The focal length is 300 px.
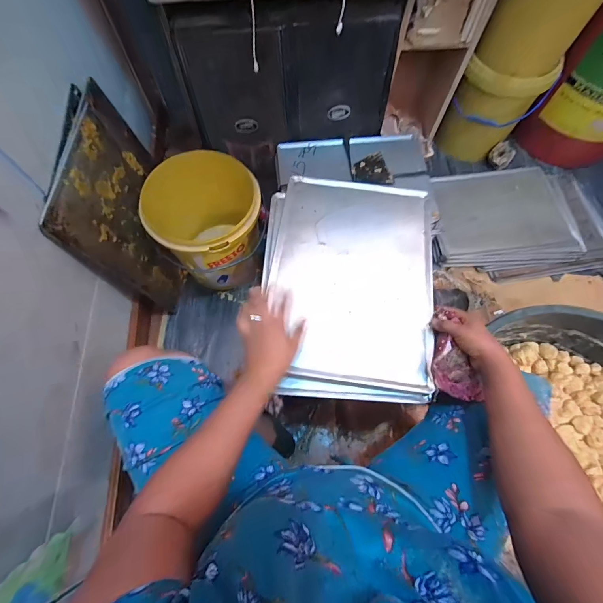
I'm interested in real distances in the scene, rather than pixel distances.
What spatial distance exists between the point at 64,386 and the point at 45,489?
17.0 cm

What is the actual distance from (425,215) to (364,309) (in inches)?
10.30

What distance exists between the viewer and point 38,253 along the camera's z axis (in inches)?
20.27

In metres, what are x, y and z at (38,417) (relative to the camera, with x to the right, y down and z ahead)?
(-0.447, 0.198, 0.514)

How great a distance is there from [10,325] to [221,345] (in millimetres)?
488

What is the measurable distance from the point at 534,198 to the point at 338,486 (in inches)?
46.74

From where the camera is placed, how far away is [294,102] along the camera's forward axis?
89.0 cm

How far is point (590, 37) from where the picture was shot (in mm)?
843

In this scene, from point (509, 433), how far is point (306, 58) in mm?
938

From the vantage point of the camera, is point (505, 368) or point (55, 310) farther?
point (55, 310)

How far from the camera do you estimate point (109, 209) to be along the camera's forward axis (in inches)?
26.97

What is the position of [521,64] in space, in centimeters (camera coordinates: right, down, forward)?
(70.4, -76.1, 97.0)

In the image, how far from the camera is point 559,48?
0.881 m

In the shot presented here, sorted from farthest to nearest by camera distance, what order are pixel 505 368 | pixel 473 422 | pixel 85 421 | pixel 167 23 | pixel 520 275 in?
pixel 520 275, pixel 167 23, pixel 85 421, pixel 473 422, pixel 505 368

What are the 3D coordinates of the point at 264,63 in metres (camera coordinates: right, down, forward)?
(-0.097, -0.624, 0.794)

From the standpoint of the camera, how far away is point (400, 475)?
48.5 centimetres

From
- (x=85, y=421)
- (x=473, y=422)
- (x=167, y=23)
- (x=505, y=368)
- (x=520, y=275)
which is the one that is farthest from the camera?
(x=520, y=275)

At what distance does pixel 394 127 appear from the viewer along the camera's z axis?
1.150 m

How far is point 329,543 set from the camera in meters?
0.248

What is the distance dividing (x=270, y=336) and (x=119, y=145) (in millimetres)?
638

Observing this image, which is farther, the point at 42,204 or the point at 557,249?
the point at 557,249

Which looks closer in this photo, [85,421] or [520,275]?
[85,421]

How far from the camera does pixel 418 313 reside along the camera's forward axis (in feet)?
1.956
